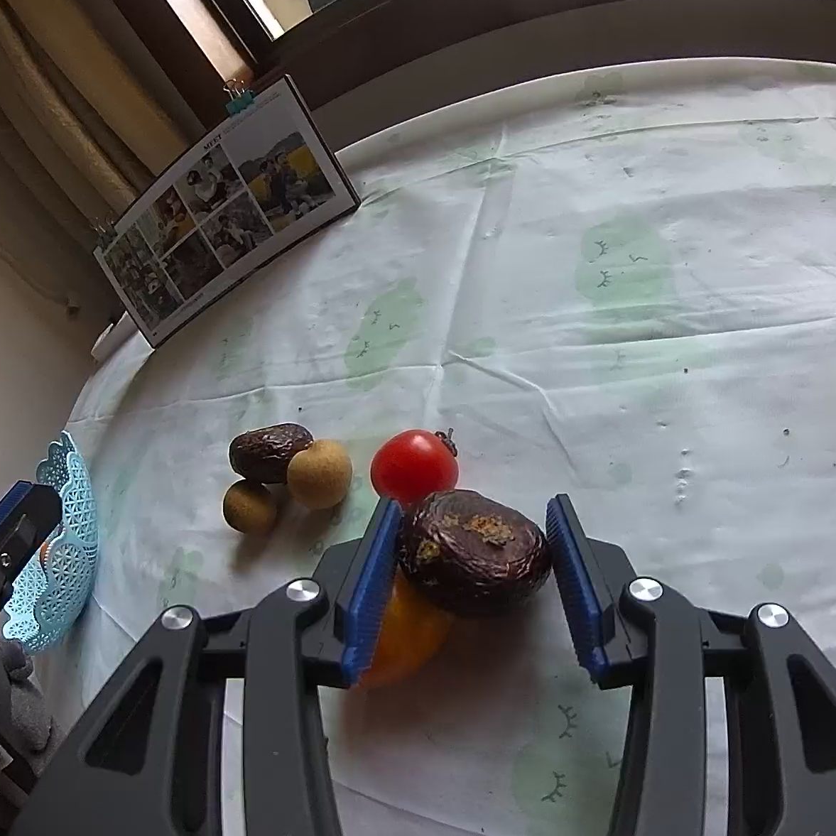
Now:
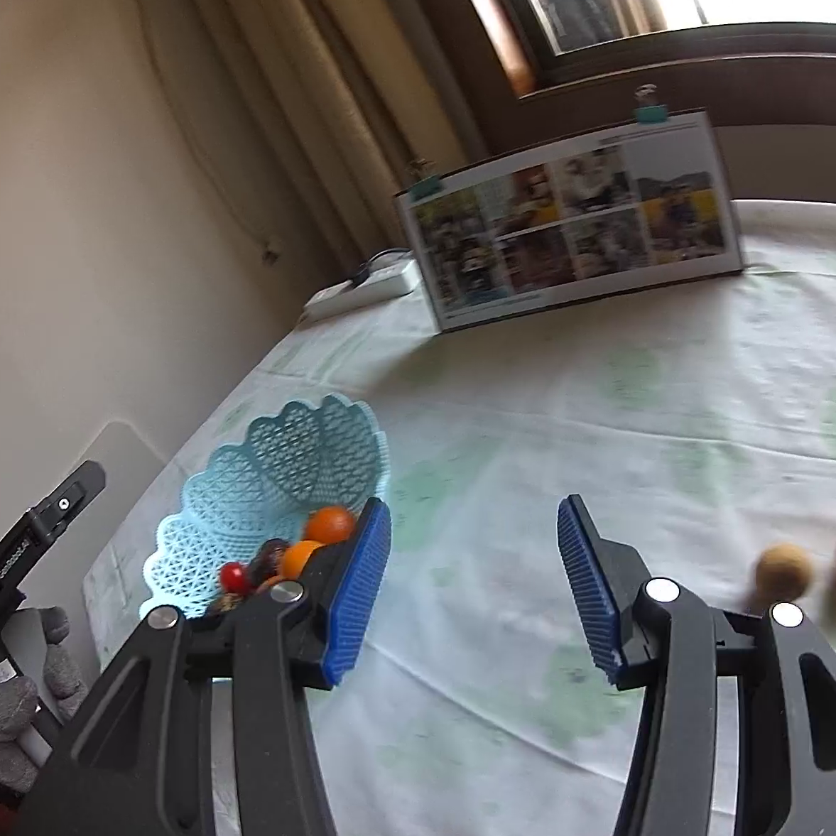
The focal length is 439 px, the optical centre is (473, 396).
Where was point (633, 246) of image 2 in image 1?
[253, 224]
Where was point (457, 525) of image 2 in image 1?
[130, 505]
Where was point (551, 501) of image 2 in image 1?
[168, 472]
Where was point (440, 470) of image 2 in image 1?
[130, 466]
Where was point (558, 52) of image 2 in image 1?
[276, 36]
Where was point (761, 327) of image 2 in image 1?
[339, 259]
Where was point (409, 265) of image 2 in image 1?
hidden
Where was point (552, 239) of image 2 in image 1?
[195, 243]
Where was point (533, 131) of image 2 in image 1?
hidden
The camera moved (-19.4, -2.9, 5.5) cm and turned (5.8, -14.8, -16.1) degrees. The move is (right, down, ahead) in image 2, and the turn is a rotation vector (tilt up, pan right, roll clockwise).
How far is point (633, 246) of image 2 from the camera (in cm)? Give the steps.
Same point in image 1: (253, 224)
Lens distortion: too large to triangulate
Depth by eye: about 33.5 cm
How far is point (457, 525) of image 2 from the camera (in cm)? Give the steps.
Same point in image 1: (130, 505)
Lens distortion: too large to triangulate
Depth by eye: about 24.5 cm
